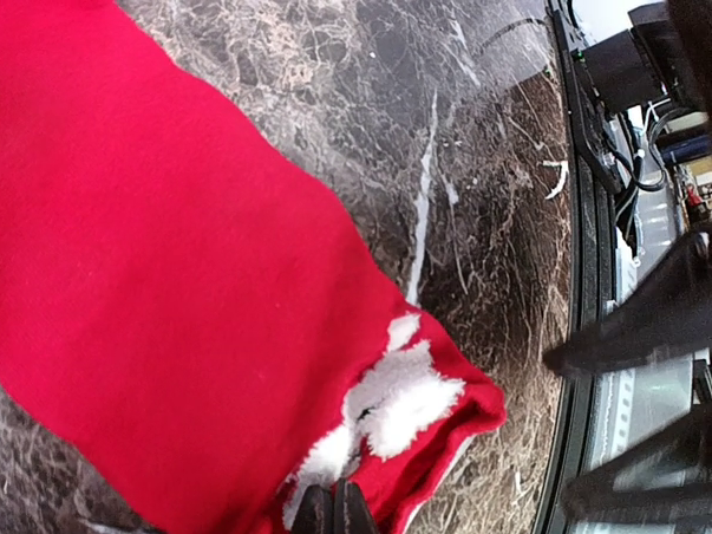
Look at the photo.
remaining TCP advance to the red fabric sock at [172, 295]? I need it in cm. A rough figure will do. It's 1 centimetre.
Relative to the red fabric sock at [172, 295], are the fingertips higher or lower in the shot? The fingertips are lower in the shot.
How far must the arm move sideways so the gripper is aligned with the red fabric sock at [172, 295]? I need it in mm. Something like 33 millimetres to the left.
